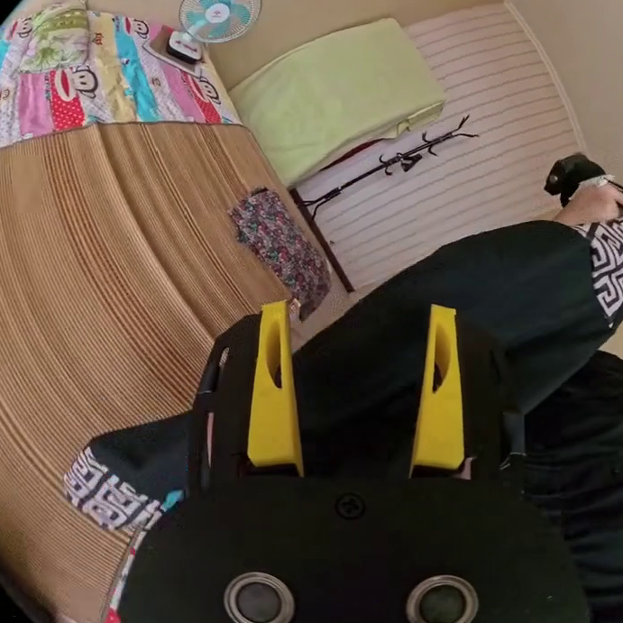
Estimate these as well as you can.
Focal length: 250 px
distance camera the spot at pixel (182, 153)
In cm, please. Around 70.4 centimetres.
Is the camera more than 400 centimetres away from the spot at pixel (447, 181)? No.
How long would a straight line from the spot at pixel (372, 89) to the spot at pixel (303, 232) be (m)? Best guess: 1.473 metres.
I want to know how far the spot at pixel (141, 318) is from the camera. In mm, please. Somewhere near 498 millimetres.
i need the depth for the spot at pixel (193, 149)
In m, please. The depth is 0.746 metres.
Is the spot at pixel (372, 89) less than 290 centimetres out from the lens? Yes.
